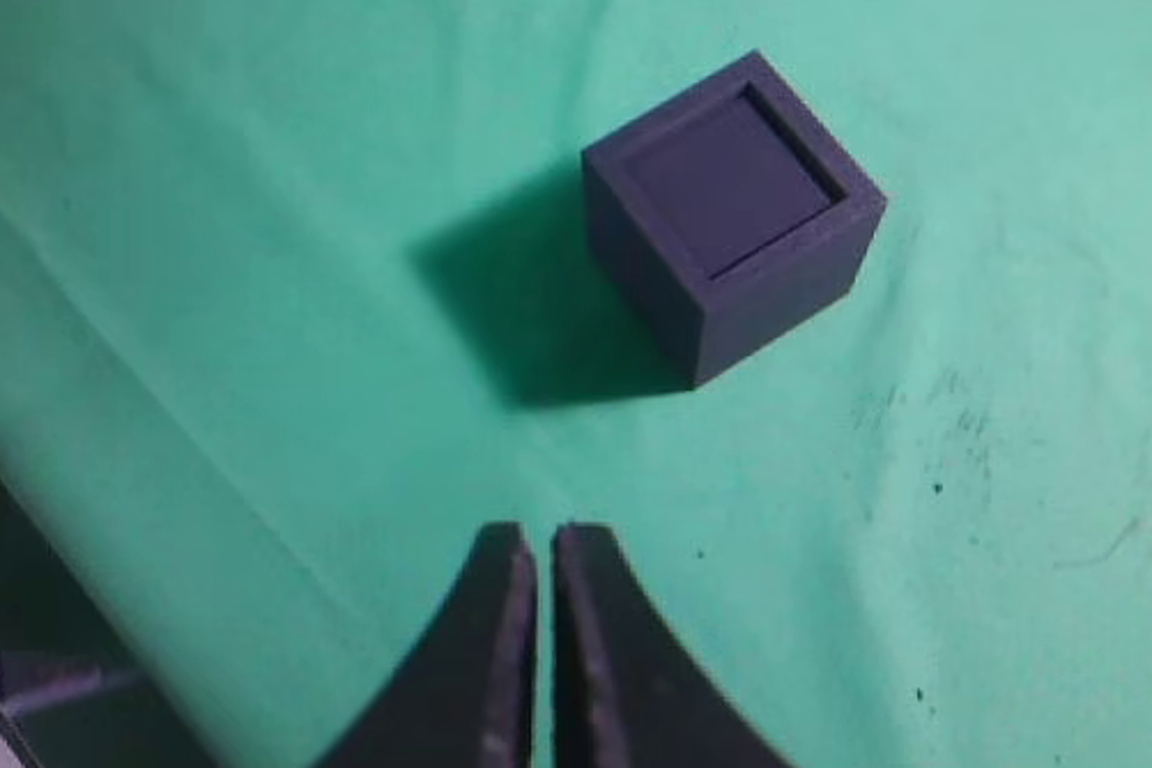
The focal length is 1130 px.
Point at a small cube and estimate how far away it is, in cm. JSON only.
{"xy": [734, 180], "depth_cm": 42.5}
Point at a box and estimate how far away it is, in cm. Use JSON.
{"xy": [766, 288], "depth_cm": 41.7}
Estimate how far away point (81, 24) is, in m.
0.596
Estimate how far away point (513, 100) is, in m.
0.547
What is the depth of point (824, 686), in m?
0.416
